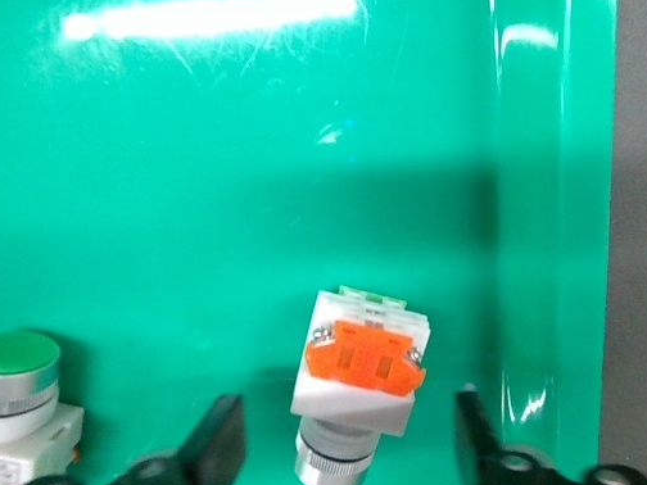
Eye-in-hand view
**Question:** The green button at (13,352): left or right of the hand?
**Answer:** Left!

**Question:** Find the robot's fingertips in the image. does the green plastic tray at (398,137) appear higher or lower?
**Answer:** In the image, the green plastic tray at (398,137) appears higher than the robot's fingertips.

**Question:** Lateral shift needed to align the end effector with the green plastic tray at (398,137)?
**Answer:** Close to 16 millimetres right.

